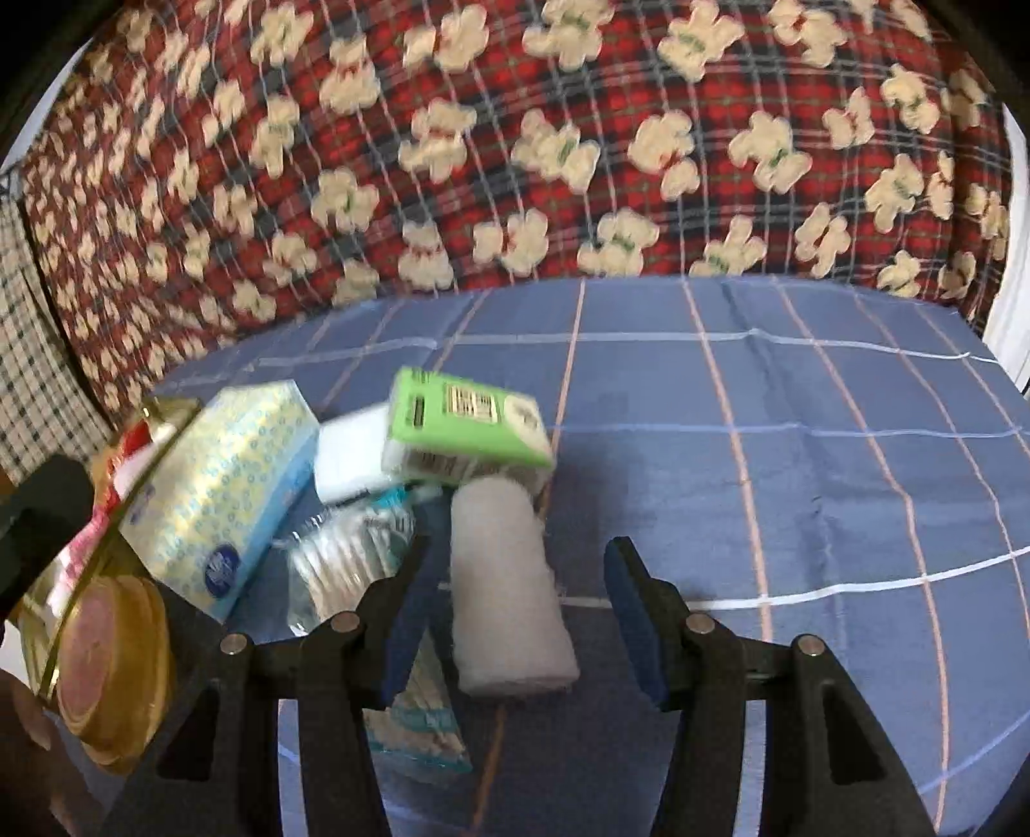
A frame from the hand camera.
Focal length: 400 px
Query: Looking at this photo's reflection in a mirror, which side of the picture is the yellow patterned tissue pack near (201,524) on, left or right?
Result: right
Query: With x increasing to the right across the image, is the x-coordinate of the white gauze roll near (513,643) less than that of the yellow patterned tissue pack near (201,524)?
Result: no
